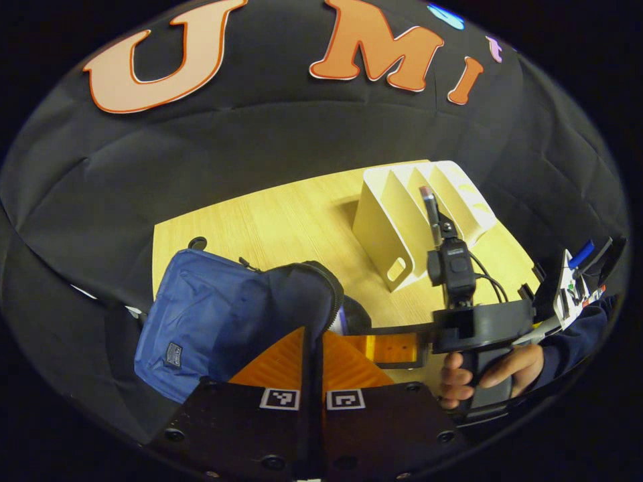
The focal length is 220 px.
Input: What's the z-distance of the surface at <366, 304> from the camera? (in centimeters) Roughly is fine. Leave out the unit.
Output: 45
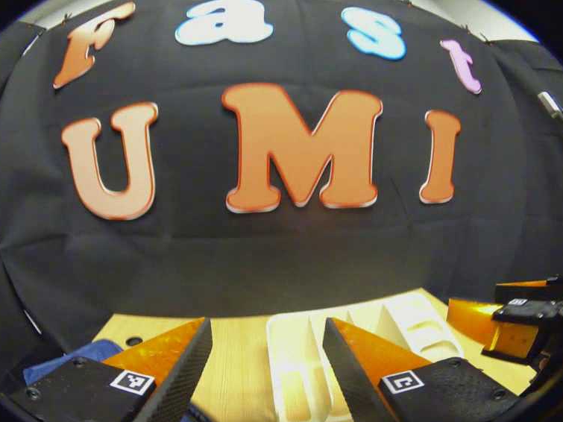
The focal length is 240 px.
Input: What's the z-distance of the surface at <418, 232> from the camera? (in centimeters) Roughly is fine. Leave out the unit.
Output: 65
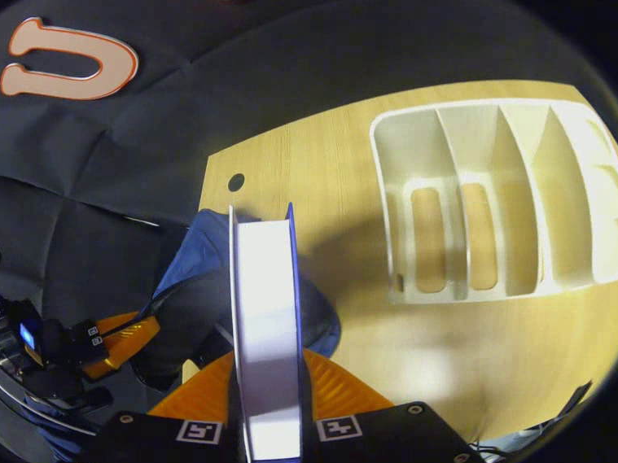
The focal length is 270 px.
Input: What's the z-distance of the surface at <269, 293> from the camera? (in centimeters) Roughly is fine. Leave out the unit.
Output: 12
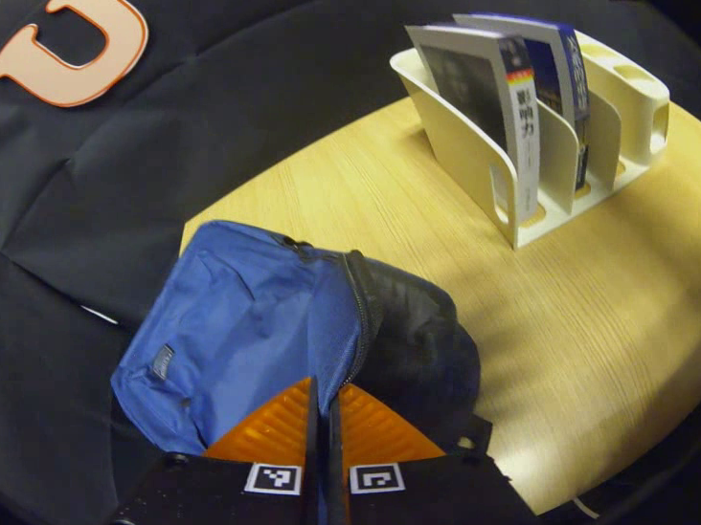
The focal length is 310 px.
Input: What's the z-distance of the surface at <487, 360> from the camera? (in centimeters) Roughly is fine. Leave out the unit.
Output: 27
